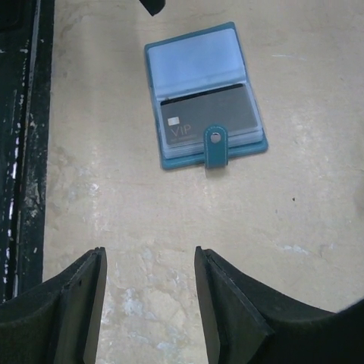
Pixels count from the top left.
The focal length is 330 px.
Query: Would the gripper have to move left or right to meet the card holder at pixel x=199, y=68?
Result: right
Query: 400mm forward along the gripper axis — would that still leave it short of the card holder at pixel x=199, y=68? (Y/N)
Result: N
